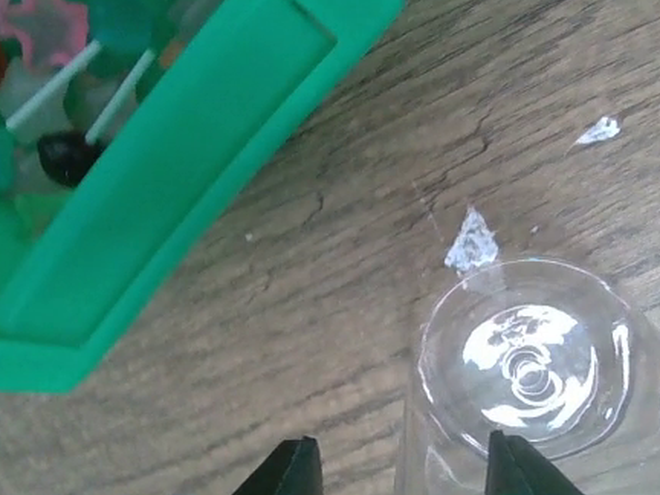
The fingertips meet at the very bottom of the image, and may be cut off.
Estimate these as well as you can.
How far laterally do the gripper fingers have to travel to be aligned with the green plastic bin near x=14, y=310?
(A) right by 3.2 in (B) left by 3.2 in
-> B
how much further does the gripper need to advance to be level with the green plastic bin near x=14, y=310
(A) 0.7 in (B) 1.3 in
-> B
